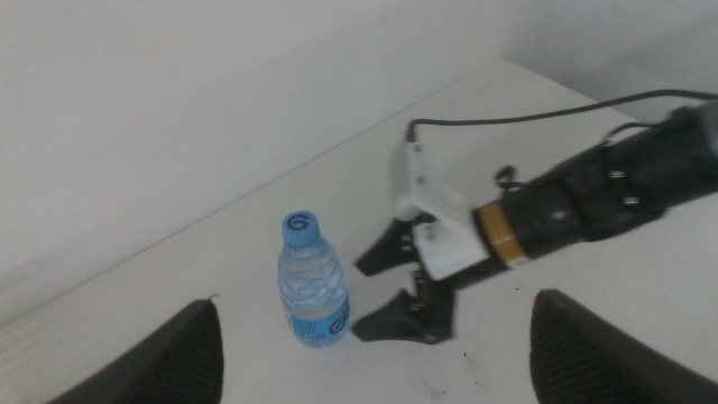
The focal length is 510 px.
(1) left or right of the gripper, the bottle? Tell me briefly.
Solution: For the bottle, it's left.
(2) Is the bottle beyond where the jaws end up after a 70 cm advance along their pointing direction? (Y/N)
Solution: N.
